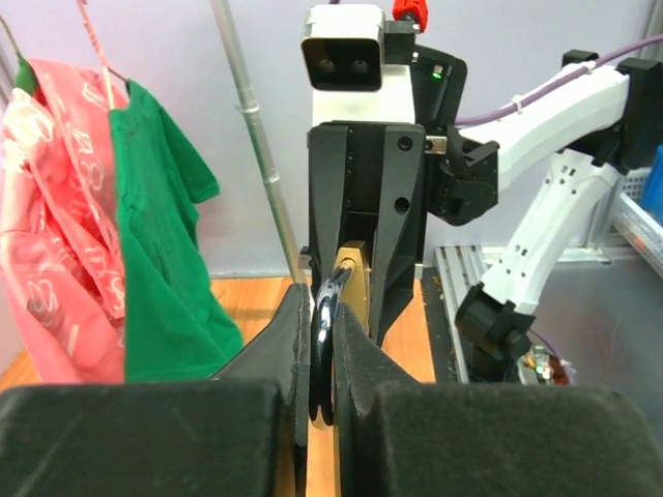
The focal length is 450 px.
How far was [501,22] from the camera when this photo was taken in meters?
0.641

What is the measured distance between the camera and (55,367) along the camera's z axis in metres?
0.351

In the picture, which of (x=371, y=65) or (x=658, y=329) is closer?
(x=371, y=65)

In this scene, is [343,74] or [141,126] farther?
[141,126]

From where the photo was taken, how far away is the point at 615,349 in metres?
0.651

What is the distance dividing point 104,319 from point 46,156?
0.153 m

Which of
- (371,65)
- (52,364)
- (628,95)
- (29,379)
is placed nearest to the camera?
(371,65)

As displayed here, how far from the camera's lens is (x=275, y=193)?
639 millimetres

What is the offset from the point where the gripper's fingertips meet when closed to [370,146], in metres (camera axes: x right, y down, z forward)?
(0.022, -0.076, 0.097)

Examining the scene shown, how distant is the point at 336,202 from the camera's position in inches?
9.29

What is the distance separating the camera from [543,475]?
0.030 meters

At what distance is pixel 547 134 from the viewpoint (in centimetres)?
40.4

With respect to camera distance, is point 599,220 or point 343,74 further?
point 599,220

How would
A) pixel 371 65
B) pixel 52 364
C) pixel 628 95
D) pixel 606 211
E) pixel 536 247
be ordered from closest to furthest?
pixel 371 65
pixel 52 364
pixel 628 95
pixel 536 247
pixel 606 211

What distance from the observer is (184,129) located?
0.777 metres

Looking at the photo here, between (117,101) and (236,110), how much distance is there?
0.908ft

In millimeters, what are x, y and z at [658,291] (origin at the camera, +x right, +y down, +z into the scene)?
(543, 72, 737)

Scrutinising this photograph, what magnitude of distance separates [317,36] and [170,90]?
1.959 ft

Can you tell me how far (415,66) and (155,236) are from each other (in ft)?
0.895

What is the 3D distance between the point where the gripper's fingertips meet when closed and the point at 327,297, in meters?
0.022

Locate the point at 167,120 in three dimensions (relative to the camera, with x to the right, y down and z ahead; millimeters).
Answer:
(-248, -193, 674)

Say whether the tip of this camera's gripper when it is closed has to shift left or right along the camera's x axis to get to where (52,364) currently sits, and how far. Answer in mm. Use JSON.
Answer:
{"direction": "left", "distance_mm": 220}

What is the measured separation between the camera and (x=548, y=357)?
64.7cm

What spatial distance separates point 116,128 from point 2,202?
4.50 inches

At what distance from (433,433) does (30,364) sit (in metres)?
0.900

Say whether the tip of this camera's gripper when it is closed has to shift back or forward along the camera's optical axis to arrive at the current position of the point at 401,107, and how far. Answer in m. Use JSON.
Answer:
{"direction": "forward", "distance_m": 0.102}

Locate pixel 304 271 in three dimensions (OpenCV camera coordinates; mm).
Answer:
(-45, 38, 730)
